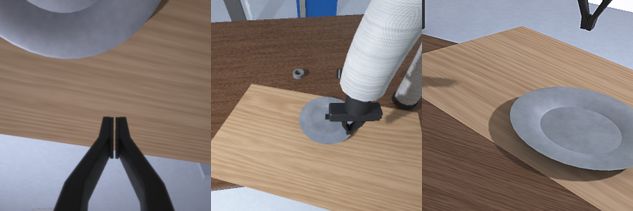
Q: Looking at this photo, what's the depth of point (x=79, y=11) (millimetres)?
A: 177 mm
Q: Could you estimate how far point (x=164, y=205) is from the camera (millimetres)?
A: 79 mm
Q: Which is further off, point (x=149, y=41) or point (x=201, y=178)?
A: Point (x=201, y=178)
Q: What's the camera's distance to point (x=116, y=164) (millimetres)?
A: 2070 mm
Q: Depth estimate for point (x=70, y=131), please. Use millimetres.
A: 296 mm
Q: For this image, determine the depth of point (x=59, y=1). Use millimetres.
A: 173 mm
